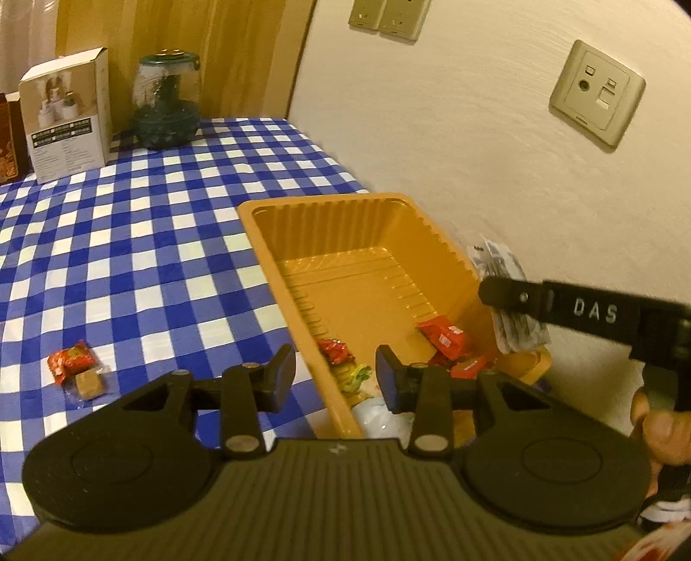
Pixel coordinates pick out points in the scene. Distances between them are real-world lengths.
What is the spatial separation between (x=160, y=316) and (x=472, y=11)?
1.607ft

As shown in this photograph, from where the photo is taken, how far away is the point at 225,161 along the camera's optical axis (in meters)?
0.48

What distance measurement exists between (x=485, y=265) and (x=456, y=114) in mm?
247

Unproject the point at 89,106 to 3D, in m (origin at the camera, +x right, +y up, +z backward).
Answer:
(-0.362, 0.243, -0.321)

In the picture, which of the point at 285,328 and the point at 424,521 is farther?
the point at 285,328

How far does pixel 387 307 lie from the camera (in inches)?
13.50

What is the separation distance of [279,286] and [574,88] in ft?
1.11

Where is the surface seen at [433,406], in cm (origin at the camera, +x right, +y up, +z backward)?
(2.5, -3.4, -7.4)

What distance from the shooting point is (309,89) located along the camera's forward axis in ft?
1.96

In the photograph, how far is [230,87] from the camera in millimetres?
561

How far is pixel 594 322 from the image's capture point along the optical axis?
0.10 m

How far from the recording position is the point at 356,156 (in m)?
0.53

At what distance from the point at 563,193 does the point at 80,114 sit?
2.078 feet

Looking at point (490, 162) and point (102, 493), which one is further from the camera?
point (490, 162)

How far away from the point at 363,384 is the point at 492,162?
281 mm

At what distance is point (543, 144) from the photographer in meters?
0.27

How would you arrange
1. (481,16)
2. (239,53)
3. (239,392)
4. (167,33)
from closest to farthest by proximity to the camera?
(239,392) < (481,16) < (167,33) < (239,53)

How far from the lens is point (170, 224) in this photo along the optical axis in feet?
1.16

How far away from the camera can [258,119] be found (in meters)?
0.64

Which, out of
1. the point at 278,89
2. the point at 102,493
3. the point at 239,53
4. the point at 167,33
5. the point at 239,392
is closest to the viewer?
the point at 102,493

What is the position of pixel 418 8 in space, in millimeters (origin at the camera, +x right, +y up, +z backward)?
(115, 369, -327)

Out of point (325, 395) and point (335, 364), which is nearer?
point (325, 395)

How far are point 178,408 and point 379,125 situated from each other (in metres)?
0.49
